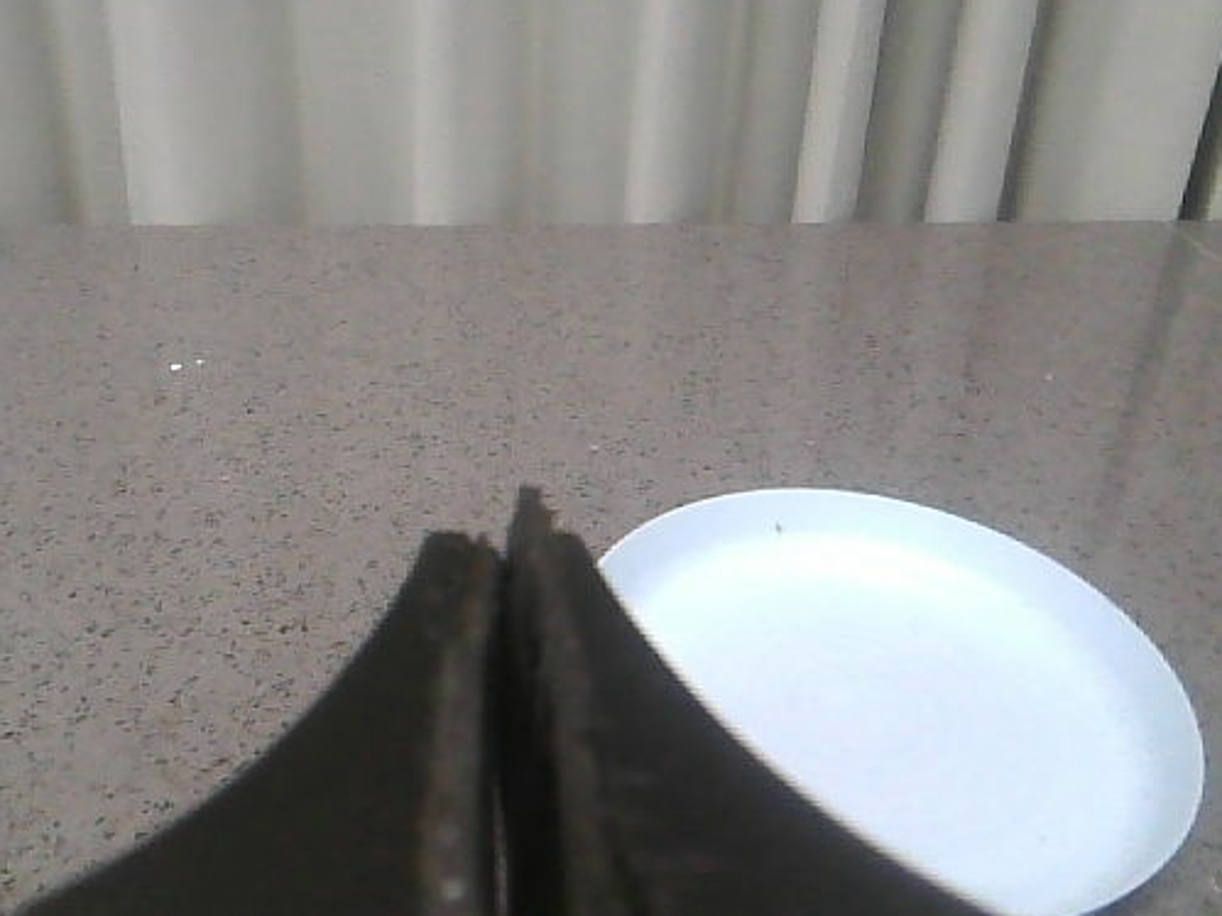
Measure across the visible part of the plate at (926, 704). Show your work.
True size ≈ 18.4 cm
Edges: (677, 510), (1181, 846)
Size in pixels = √((1181 − 677)² + (846 − 510)²) = 606 px
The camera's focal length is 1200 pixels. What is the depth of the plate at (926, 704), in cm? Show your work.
Distance = focal length × true size / size in pixels = 1200 × 18.4 / 606 = 36.4 cm
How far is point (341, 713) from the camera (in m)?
0.083
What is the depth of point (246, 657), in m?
0.398
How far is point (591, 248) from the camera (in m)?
0.717
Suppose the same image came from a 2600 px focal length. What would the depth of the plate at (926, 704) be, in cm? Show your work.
Distance = focal length × true size / size in pixels = 2600 × 18.4 / 606 = 78.9 cm
